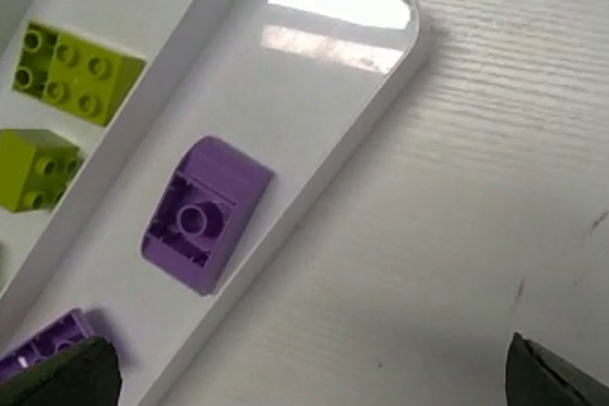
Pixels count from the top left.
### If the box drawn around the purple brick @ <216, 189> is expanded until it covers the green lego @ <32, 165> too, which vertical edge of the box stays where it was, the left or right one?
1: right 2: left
1

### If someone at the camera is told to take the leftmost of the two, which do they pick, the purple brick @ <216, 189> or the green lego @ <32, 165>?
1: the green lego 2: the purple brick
1

